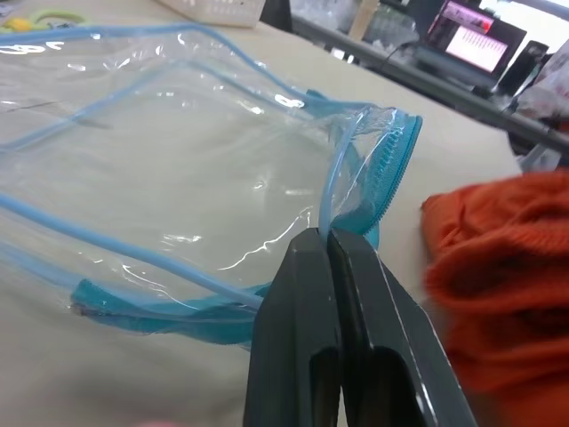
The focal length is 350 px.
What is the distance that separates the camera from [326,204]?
10.9 centimetres

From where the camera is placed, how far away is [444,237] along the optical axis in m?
0.228

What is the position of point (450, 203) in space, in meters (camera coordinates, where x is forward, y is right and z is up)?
(0.251, 0.120, 0.009)

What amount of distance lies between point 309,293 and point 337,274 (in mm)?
12

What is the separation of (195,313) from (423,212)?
22.9 centimetres

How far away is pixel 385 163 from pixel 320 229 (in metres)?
0.035

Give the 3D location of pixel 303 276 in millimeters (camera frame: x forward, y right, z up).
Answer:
(68, 4, -12)

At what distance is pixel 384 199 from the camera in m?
0.105

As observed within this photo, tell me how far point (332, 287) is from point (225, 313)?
3.5 cm

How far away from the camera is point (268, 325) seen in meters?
0.063

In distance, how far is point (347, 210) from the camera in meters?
0.102

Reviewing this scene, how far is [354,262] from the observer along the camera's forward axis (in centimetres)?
7.1

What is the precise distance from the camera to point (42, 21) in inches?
12.67

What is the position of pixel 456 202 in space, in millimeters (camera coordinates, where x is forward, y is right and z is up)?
(250, 124, 9)

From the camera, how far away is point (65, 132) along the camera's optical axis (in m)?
0.193

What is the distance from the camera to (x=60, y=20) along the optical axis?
13.39 inches
